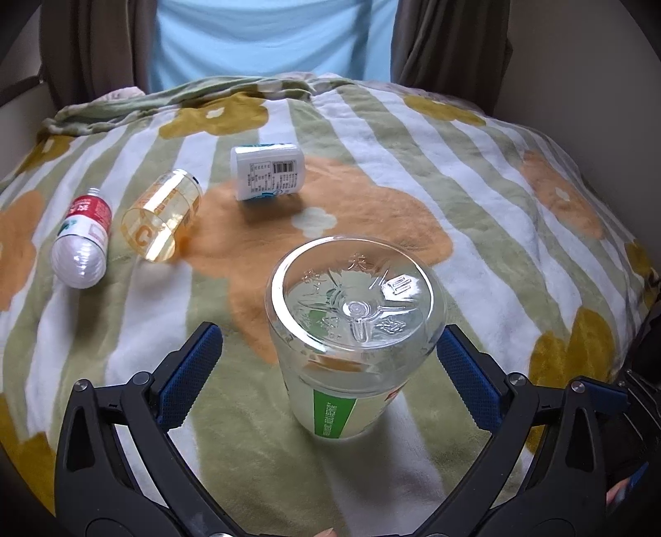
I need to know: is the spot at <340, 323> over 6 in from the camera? No
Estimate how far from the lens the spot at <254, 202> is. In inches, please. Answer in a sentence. The distance between the lens and the spot at <254, 202> is 10.8 in.
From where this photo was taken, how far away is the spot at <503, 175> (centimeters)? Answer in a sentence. The camera is separated from the spot at <503, 175> by 39.0 cm.
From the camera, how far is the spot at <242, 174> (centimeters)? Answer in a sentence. Relative to the camera, the spot at <242, 174> sits at a depth of 23.8 cm.
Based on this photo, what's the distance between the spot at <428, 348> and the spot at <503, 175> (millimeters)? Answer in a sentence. As the crow flies, the spot at <428, 348> to the spot at <503, 175> is 465 mm.
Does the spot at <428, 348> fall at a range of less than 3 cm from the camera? No
